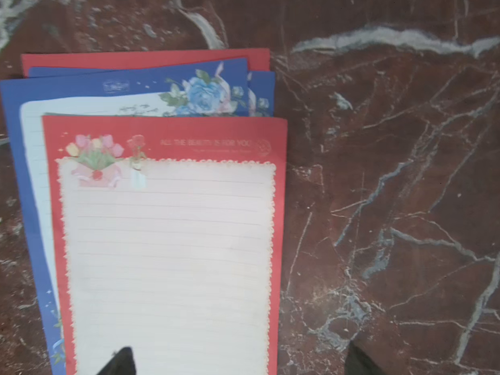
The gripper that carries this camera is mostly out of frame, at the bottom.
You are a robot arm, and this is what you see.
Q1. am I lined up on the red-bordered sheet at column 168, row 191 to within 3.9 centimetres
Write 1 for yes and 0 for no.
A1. 0

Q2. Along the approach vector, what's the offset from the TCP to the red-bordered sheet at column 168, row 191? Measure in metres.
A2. Ignoring sideways offset, the red-bordered sheet at column 168, row 191 is ahead of the fingertips along the approach axis by 0.115 metres.

